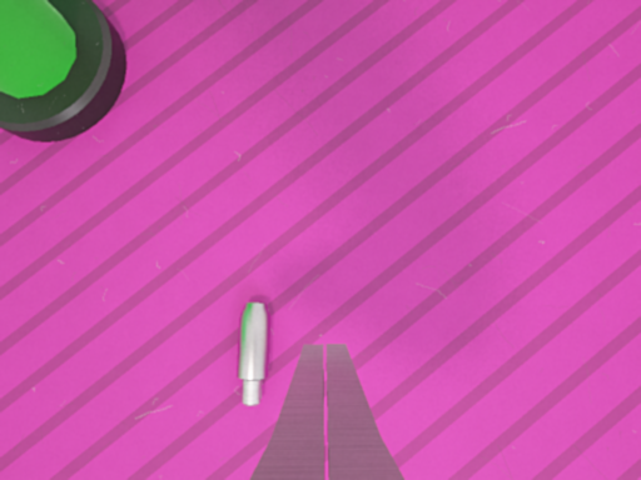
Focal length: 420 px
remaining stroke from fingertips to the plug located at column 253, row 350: 7.2 cm
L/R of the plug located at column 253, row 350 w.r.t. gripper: Left
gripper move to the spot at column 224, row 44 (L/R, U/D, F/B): Left 5.9 cm, then up 11.5 cm, then forward 15.3 cm
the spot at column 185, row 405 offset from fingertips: Left 7.3 cm, then down 7.6 cm, then forward 7.7 cm
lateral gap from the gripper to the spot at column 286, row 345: Left 2.0 cm
